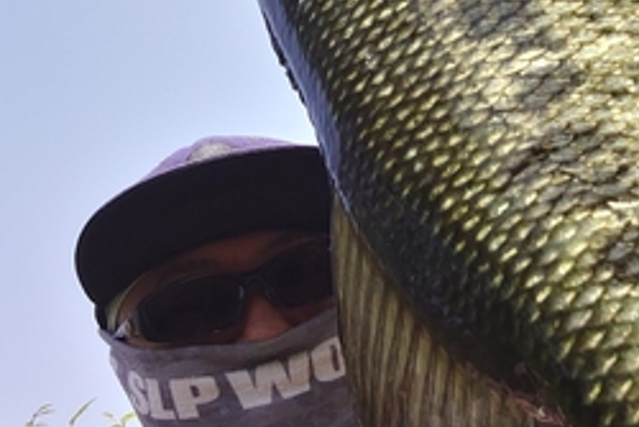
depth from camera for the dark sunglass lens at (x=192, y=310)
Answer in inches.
roughly 33.6 inches

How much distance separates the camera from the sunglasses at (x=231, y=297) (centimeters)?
roughly 85.4 centimeters

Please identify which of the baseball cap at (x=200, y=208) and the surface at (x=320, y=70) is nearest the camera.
the surface at (x=320, y=70)

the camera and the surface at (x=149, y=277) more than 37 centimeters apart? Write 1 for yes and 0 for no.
1

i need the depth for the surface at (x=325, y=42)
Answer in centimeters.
roughly 66.3 centimeters

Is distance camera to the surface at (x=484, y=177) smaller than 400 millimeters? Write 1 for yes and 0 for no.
0

